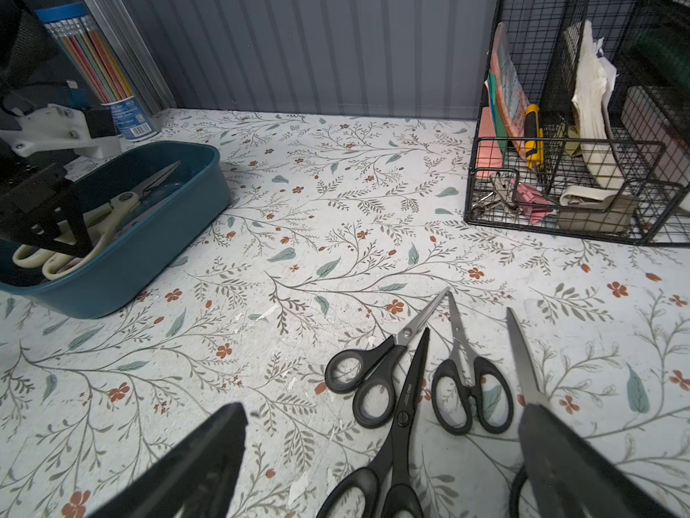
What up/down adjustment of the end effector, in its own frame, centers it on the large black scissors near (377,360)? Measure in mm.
95 down
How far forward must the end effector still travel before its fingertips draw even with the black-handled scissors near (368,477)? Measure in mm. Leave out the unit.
47
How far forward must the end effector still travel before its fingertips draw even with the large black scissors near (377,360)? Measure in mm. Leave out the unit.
117
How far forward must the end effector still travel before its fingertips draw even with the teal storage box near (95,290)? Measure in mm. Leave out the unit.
167
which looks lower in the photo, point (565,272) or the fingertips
the fingertips
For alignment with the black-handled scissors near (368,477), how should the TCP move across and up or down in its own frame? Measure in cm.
1.3 to the left and 12.1 down
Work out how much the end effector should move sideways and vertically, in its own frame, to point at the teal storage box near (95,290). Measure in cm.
27.9 to the left and 6.4 down
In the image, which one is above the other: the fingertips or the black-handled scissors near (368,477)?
the fingertips
